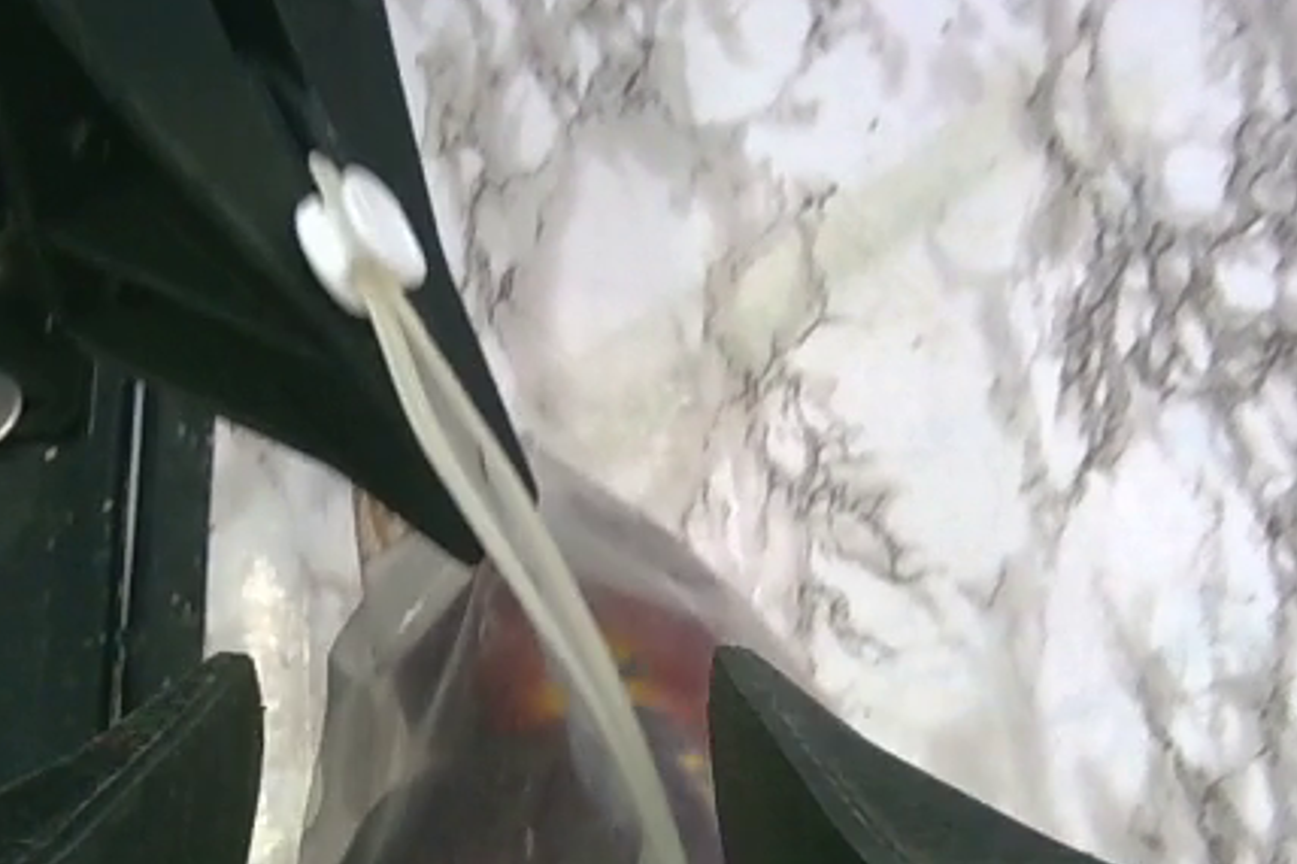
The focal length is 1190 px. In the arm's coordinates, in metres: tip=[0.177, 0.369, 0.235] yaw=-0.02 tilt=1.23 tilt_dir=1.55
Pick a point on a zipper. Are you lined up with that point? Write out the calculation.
Zipper: at (553, 607)
Going straight down, the gripper lands at: (518, 843)
Offset right in the image ≈ 0.009 m
Offset up in the image ≈ 0.012 m
Image right, in the arm's axes = (cos(yaw), sin(yaw)) = (cos(-0.02), sin(-0.02)) = (1.000, -0.020)
Image up, in the arm's axes = (-sin(yaw), cos(yaw)) = (0.020, 1.000)
Move = offset right · image right + offset up · image up = 0.009 · (1.000, -0.020) + 0.012 · (0.020, 1.000) = (0.009, 0.012) m
Target = tip + move = (0.177, 0.369) + (0.009, 0.012) = (0.186, 0.381) m
Distance to move = √(0.009² + 0.012²) = 0.015 m
Lined up (within 0.02 m)? 0.015 < 0.02, so yes
